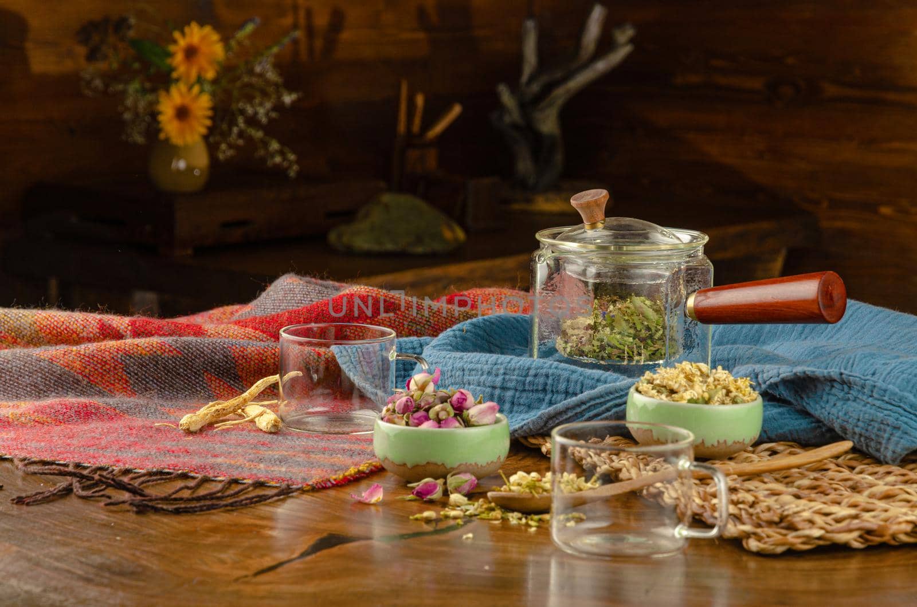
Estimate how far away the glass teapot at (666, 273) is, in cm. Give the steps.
Edges: (530, 263), (840, 321)
True span ~ 20.6 cm
Span in pixels = sqrt((840 - 530)**2 + (321 - 263)**2) = 315 px
Focal length ~ 2500 px
Depth = focal length * true span / span in pixels = 2500 * 20.6 / 315 = 163.5 cm
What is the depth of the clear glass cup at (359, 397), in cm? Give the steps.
Edges: (279, 367), (428, 367)
True span ~ 9.8 cm
Span in pixels = 428 - 279 = 149 px
Depth = focal length * true span / span in pixels = 2500 * 9.8 / 149 = 164.4 cm
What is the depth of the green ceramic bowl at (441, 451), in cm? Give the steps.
Edges: (374, 451), (509, 445)
True span ~ 8.3 cm
Span in pixels = sqrt((509 - 374)**2 + (451 - 445)**2) = 135 px
Depth = focal length * true span / span in pixels = 2500 * 8.3 / 135 = 153.7 cm
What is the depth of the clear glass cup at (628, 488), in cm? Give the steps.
Edges: (551, 487), (727, 487)
True span ~ 10.1 cm
Span in pixels = 727 - 551 = 176 px
Depth = focal length * true span / span in pixels = 2500 * 10.1 / 176 = 143.5 cm
